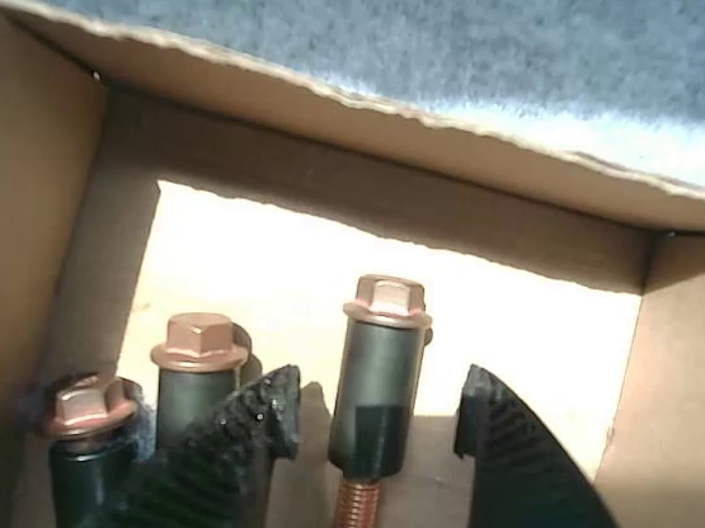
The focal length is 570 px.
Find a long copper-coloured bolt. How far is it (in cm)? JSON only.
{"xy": [388, 326], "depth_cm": 12.2}
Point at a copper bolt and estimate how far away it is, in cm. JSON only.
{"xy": [356, 505], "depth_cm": 13.1}
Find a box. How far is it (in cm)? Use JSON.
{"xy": [127, 175], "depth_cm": 13.5}
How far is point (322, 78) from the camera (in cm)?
13.9
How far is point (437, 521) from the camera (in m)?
0.149
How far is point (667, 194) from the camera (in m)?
0.102
